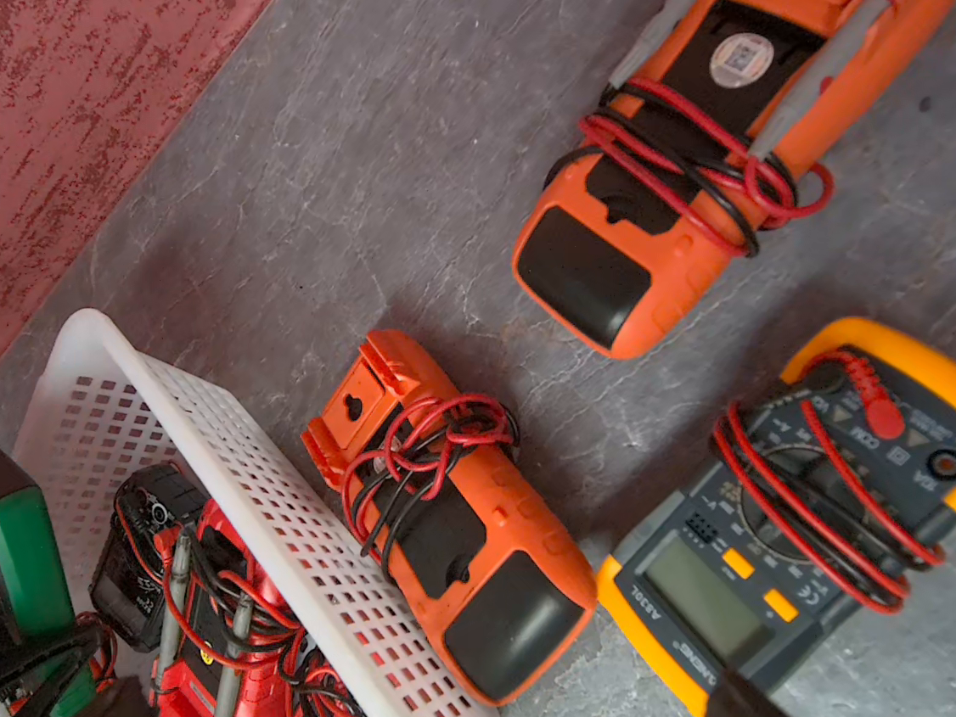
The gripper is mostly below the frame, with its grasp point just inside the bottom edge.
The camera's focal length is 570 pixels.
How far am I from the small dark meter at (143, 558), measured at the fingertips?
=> ~13.4 inches
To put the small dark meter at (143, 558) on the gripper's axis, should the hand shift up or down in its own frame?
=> down
